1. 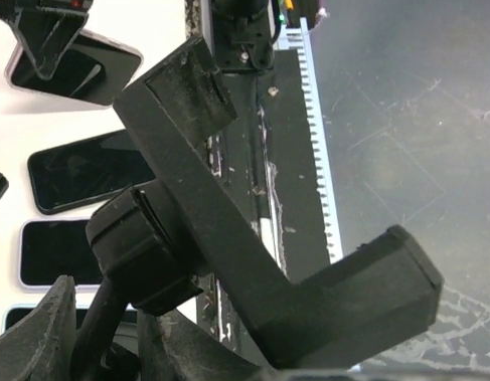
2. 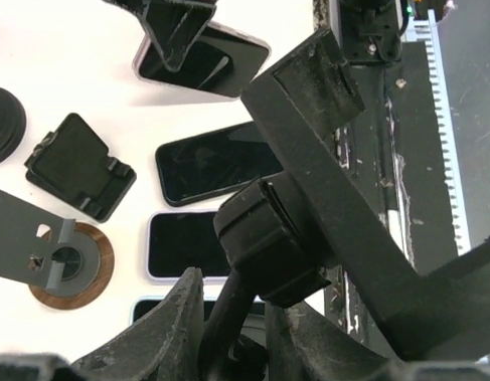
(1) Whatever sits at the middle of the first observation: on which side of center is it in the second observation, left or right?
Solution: right
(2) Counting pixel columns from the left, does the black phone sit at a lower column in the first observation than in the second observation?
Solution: yes
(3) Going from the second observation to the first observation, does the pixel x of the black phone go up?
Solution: no
